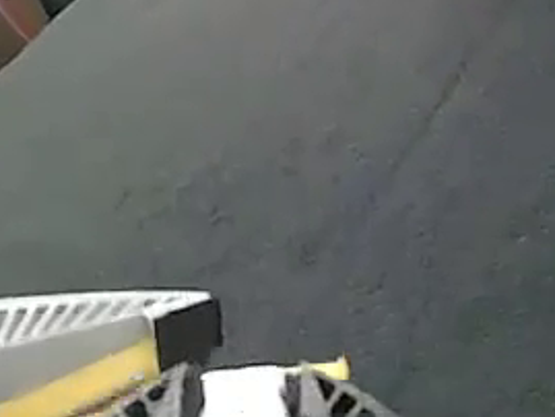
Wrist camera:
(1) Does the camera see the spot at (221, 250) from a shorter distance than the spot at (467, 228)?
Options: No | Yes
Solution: No
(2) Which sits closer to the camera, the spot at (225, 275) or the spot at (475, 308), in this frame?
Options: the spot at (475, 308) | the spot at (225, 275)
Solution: the spot at (475, 308)
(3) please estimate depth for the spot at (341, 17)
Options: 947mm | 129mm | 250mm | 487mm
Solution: 487mm
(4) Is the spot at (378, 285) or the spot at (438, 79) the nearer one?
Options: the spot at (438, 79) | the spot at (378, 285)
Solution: the spot at (378, 285)
